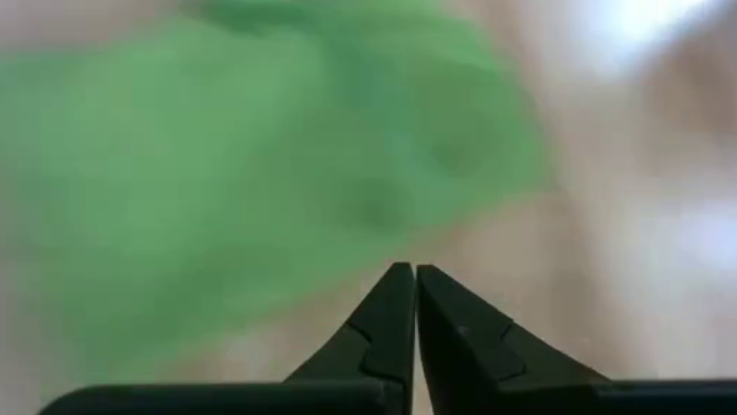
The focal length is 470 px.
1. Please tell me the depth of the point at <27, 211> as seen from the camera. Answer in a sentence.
The camera depth at the point at <27, 211> is 0.153 m.
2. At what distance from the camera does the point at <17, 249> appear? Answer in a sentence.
The camera is separated from the point at <17, 249> by 0.150 m.
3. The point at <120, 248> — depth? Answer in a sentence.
Looking through the camera, the point at <120, 248> is about 0.156 m away.
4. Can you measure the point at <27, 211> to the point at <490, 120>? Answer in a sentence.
A straight line from the point at <27, 211> to the point at <490, 120> would be 0.172 m long.
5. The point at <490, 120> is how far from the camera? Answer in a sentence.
The z-distance from the camera to the point at <490, 120> is 0.196 m.
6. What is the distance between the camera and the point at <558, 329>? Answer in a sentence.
In camera coordinates, the point at <558, 329> has a depth of 0.179 m.
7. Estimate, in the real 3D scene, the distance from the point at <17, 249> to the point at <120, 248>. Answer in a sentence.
The actual distance between the point at <17, 249> and the point at <120, 248> is close to 0.030 m.
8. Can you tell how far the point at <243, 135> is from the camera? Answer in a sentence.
In this image, the depth of the point at <243, 135> is roughly 0.174 m.
